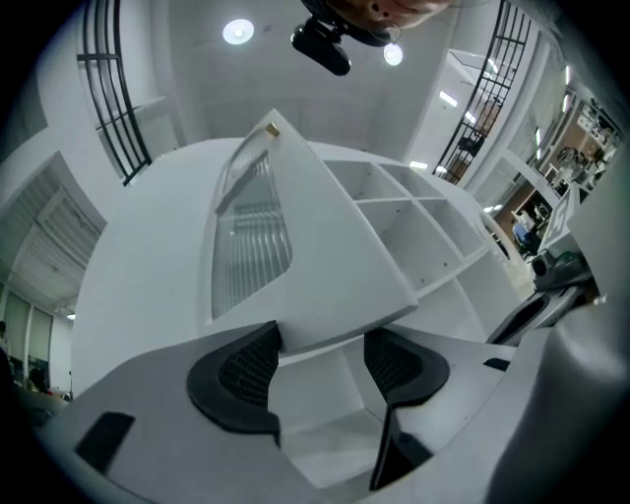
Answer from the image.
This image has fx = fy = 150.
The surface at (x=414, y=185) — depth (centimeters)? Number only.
71.9
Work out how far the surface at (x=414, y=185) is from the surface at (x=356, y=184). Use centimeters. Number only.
34.2
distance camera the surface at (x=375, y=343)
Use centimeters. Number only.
7.4
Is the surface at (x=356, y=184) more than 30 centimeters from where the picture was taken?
Yes.
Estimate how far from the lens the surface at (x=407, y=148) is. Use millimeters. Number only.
3295
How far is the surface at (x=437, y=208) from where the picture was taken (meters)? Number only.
0.617
